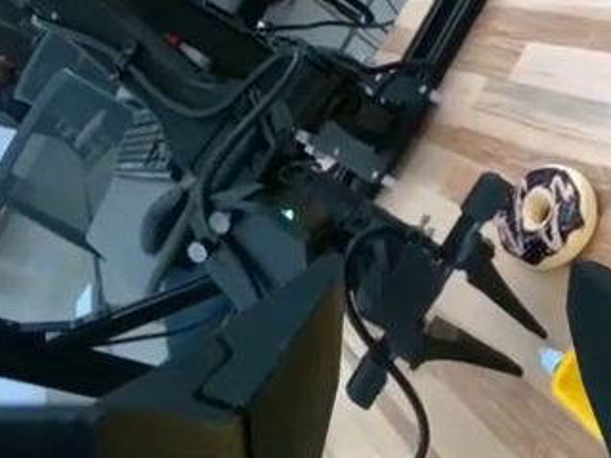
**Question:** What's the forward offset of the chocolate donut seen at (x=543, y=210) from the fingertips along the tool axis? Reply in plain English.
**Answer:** Estimated 340 millimetres.

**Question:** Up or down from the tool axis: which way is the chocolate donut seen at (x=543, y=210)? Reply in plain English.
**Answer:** The gripper should go down.

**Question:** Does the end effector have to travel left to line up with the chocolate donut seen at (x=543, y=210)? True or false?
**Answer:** False.

